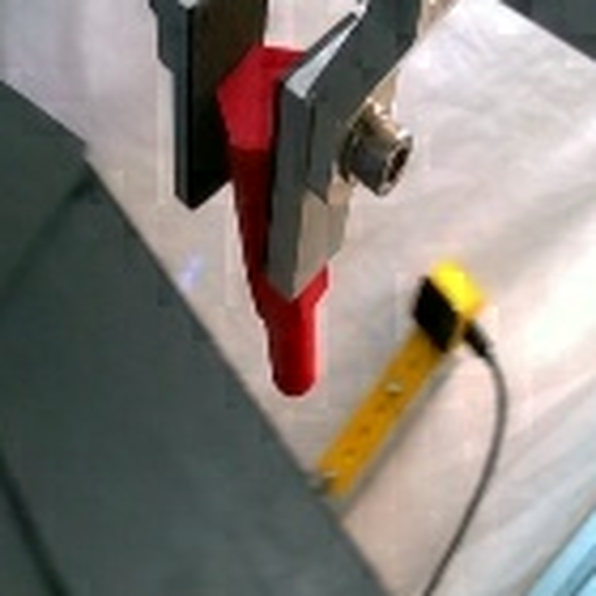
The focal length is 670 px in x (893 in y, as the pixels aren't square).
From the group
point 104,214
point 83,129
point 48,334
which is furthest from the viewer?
point 83,129

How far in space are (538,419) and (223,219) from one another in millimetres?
319

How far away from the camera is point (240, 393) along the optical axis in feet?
1.899

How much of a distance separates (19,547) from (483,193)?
0.433 metres

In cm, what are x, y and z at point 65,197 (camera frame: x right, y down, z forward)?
(-23.5, -7.6, 65.6)

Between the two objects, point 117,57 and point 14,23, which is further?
point 14,23

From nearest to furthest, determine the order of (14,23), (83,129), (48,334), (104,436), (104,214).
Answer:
(104,436) < (48,334) < (104,214) < (83,129) < (14,23)

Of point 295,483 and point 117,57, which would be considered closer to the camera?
point 295,483

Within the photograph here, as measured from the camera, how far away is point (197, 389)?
57.3 centimetres

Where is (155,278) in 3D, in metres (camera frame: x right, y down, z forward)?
(-0.137, -0.014, 0.628)

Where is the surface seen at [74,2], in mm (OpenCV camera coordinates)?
(-272, -271, 797)

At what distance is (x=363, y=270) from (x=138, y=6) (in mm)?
359

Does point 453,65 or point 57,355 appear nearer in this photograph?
point 57,355

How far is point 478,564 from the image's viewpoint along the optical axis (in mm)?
558

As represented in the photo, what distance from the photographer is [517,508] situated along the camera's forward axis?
0.554 metres

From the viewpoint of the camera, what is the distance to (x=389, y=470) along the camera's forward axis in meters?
0.591

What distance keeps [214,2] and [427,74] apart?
525 millimetres

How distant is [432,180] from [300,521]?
251 millimetres

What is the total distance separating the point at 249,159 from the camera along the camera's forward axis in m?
0.127

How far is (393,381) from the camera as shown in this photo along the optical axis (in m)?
0.588

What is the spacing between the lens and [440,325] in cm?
54.9

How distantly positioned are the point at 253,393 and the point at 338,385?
7.8 cm

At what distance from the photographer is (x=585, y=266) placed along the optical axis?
56.2cm
